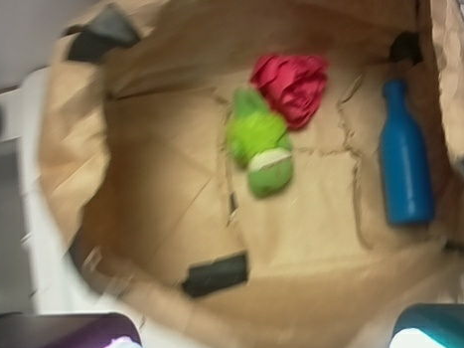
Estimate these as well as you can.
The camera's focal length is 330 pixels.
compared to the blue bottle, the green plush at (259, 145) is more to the left in this shot.
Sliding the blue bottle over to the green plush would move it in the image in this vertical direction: up.
